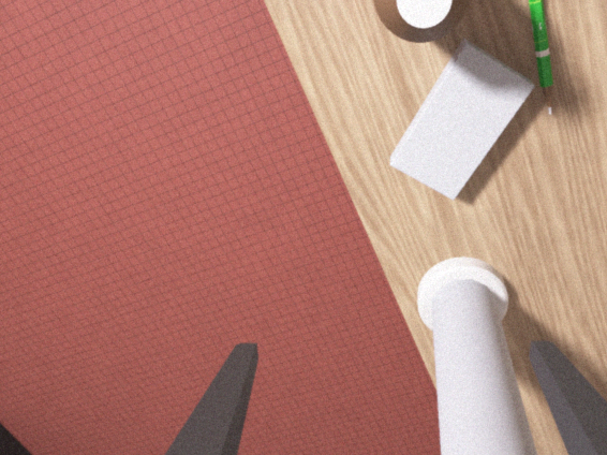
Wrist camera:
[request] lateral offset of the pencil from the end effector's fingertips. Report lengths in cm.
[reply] 13.8 centimeters right
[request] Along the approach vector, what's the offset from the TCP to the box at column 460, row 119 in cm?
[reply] approximately 34.0 centimeters
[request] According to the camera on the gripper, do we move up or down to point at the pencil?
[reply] up
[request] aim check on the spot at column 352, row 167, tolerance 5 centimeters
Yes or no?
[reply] no
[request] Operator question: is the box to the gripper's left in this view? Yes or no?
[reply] no
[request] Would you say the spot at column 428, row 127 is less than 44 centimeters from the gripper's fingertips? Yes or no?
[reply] yes
